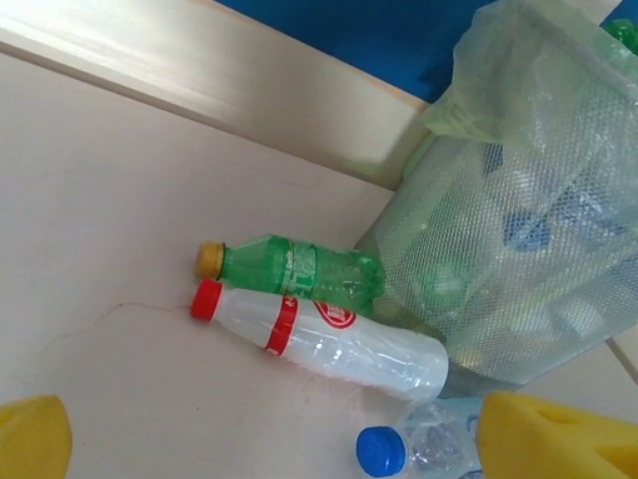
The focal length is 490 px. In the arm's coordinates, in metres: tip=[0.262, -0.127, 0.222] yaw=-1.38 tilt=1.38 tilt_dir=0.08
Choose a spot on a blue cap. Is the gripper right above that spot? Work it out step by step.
Blue cap: at (379, 452)
Where the gripper would land: below the picture
Error right in the picture: about 0.176 m
Error up in the picture: about 0.116 m
Picture right, in the arm's axes = (cos(yaw), sin(yaw)) = (cos(-1.38), sin(-1.38)) = (0.190, -0.982)
Picture up, in the arm's axes = (-sin(yaw), cos(yaw)) = (0.982, 0.190)
Move = error right * picture right + error up * picture up = 0.176 * (0.190, -0.982) + 0.116 * (0.982, 0.190) = (0.147, -0.151) m
Target = tip + move = (0.262, -0.127) + (0.147, -0.151) = (0.409, -0.278) m
Length of the move = sqrt(0.147^2 + (-0.151)^2) = 0.211 m
Lined up (within 0.02 m)? 0.211 >= 0.02, so no
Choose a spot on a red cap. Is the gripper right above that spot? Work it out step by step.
Red cap: at (205, 300)
Where the gripper would land: below the picture
Error right in the picture: about 0.045 m
Error up in the picture: about 0.204 m
Picture right, in the arm's axes = (cos(yaw), sin(yaw)) = (cos(-1.38), sin(-1.38)) = (0.190, -0.982)
Picture up, in the arm's axes = (-sin(yaw), cos(yaw)) = (0.982, 0.190)
Move = error right * picture right + error up * picture up = 0.045 * (0.190, -0.982) + 0.204 * (0.982, 0.190) = (0.209, -0.005) m
Target = tip + move = (0.262, -0.127) + (0.209, -0.005) = (0.471, -0.132) m
Length of the move = sqrt(0.209^2 + (-0.005)^2) = 0.209 m
Lined up (within 0.02 m)? 0.209 >= 0.02, so no
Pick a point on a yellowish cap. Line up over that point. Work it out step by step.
Yellowish cap: at (209, 260)
Where the gripper would land: below the picture
Error right in the picture: about 0.042 m
Error up in the picture: about 0.245 m
Picture right, in the arm's axes = (cos(yaw), sin(yaw)) = (cos(-1.38), sin(-1.38)) = (0.190, -0.982)
Picture up, in the arm's axes = (-sin(yaw), cos(yaw)) = (0.982, 0.190)
Move = error right * picture right + error up * picture up = 0.042 * (0.190, -0.982) + 0.245 * (0.982, 0.190) = (0.249, 0.005) m
Target = tip + move = (0.262, -0.127) + (0.249, 0.005) = (0.511, -0.122) m
Length of the move = sqrt(0.249^2 + 0.005^2) = 0.249 m
Already lined up (within 0.02 m)? 0.249 >= 0.02, so no
